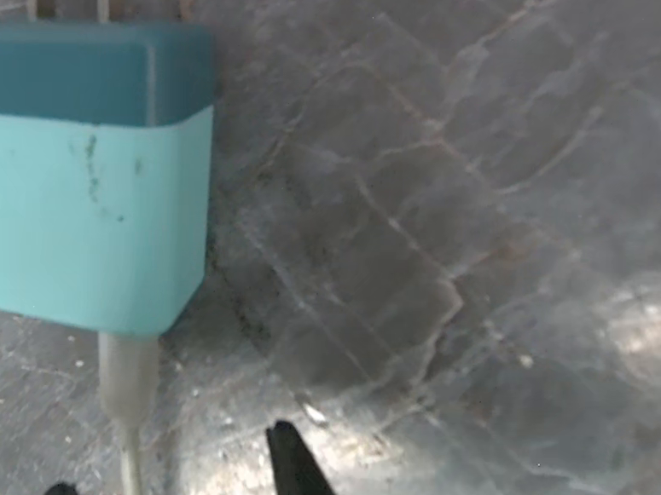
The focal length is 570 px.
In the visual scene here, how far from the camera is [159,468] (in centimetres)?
13.1

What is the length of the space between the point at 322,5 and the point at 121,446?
0.097m

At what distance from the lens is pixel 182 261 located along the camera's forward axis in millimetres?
96

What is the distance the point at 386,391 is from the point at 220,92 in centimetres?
6.2

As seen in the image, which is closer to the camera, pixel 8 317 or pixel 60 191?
pixel 60 191

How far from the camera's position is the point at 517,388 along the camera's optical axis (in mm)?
116

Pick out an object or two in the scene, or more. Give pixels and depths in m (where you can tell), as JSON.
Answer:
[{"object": "loose two-tone teal charger", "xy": [75, 196], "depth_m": 0.086}, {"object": "white cable", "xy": [130, 486]}]

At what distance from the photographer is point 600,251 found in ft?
0.357

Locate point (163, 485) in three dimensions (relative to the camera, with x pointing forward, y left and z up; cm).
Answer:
(13.1, 3.8, -4.9)

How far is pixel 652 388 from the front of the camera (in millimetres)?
112

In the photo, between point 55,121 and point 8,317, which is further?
point 8,317

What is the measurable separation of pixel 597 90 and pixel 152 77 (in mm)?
73

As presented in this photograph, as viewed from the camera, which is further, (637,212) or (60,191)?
(637,212)

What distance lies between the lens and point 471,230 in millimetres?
110

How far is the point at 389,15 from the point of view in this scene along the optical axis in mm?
104

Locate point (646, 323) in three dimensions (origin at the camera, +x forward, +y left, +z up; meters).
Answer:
(0.110, -0.050, -0.010)

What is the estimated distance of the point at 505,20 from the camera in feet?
0.334

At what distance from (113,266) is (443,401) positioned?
65 millimetres
